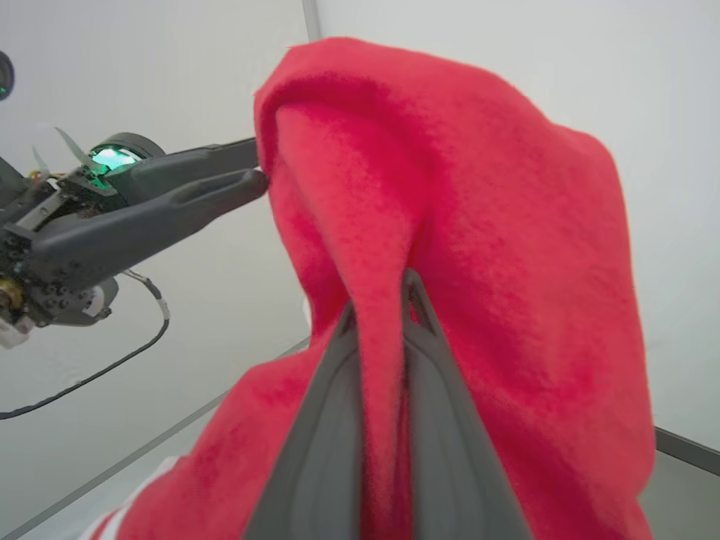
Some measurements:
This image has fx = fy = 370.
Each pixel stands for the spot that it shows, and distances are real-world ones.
Pixel (142, 73) from pixel (170, 401), distance?
Answer:
52.5 cm.
Give me the depth of pixel (226, 103).
Answer:
64.5 cm.
What depth does the camera see pixel (142, 73) at?
Answer:
56.1 cm.
